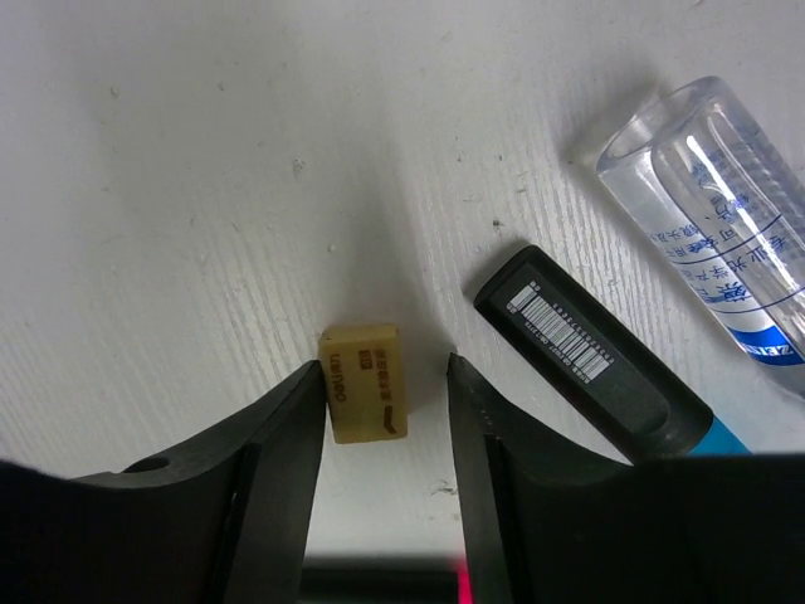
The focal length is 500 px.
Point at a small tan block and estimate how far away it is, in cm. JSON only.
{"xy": [365, 383], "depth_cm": 13.8}
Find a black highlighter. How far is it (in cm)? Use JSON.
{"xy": [591, 355], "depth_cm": 13.3}
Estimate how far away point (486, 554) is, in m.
0.070
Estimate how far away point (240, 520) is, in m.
0.068
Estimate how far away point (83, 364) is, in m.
0.153
